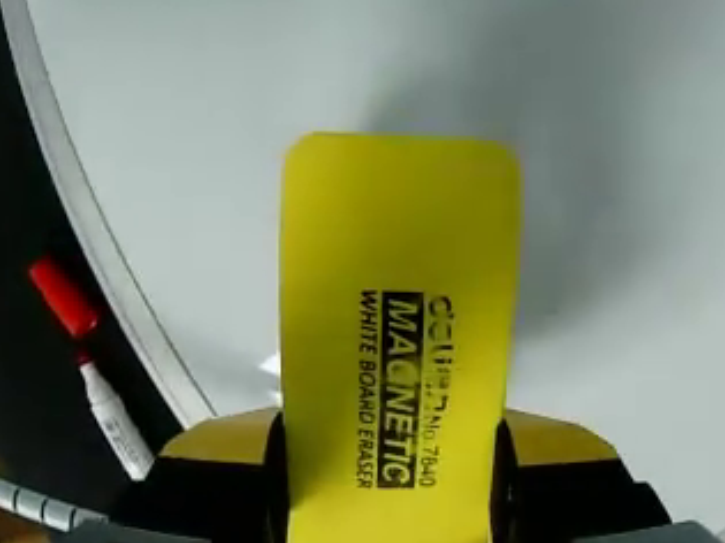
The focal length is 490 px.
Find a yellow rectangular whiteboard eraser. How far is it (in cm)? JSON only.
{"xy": [401, 228], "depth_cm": 8.8}
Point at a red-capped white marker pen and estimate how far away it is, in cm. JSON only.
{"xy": [63, 297], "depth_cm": 17.2}
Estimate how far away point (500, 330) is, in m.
0.088
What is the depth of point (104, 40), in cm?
17.3
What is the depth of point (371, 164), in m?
0.089
